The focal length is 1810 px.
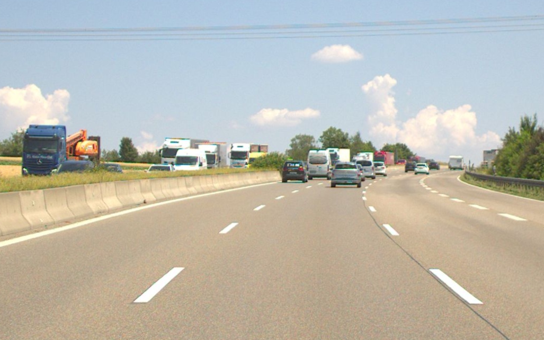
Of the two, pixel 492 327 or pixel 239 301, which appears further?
pixel 239 301

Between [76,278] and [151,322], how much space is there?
649 centimetres

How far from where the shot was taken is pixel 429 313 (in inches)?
745

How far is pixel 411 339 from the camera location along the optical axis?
52.3 ft

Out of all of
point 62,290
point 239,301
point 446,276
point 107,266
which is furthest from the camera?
point 107,266

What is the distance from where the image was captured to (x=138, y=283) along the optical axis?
74.0ft

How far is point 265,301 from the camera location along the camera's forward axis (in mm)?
19982

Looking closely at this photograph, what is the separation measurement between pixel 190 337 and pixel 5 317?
8.78 feet

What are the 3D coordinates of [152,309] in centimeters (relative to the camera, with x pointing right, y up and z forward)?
(-124, -143, 1877)

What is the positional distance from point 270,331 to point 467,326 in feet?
6.60

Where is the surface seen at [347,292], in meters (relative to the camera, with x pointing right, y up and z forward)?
(0.89, -1.44, 21.50)

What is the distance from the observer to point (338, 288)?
72.2 feet

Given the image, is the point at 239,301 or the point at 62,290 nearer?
the point at 239,301

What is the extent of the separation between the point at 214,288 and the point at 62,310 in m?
3.54

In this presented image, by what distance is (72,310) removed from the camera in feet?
61.0

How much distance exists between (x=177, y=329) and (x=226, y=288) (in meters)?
5.14

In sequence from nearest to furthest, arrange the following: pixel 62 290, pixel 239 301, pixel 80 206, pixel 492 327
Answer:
1. pixel 492 327
2. pixel 239 301
3. pixel 62 290
4. pixel 80 206

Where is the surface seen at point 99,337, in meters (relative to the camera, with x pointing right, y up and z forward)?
(-1.51, -1.45, 15.85)

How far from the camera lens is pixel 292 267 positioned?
2644cm

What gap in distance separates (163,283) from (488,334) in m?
7.02

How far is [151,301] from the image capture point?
1949 cm

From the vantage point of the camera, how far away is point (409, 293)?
70.8ft

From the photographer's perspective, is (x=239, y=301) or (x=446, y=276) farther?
(x=446, y=276)
